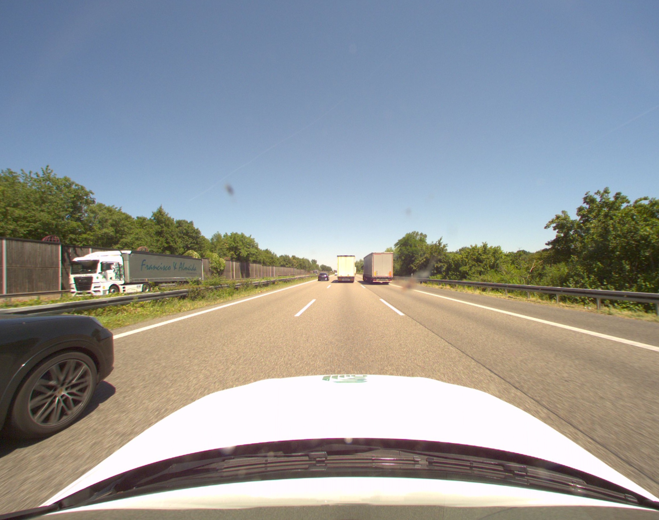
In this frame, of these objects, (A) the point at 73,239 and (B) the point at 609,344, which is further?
(A) the point at 73,239

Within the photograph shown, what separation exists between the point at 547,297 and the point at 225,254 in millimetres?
69360

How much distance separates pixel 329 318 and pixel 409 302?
5.62m

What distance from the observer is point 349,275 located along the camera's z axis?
3880 cm

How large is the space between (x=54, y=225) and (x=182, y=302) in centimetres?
2594

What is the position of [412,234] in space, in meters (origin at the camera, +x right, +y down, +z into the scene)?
(15.54, -4.66, 51.06)

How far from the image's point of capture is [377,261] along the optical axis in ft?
107

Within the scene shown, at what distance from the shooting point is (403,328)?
7.27m

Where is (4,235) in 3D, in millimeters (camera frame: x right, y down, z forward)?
(-28034, -2075, 25258)

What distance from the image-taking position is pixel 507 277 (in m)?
20.2

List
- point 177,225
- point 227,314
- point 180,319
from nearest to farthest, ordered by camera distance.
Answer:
point 180,319 < point 227,314 < point 177,225

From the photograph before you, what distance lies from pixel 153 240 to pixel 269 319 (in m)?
46.3

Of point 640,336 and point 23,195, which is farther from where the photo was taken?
point 23,195

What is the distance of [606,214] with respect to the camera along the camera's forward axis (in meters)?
16.3

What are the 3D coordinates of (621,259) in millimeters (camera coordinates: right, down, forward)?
(13888, -39, 12536)

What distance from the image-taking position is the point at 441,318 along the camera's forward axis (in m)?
8.54

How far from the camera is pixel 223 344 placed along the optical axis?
19.6 feet

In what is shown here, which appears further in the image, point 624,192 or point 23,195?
point 23,195

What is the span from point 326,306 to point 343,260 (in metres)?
26.5

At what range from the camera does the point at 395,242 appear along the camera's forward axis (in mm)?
53669

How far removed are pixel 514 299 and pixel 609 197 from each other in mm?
10057

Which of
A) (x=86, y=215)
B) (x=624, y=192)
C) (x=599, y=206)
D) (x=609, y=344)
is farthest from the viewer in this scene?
(x=86, y=215)

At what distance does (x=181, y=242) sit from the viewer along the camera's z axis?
54.0m
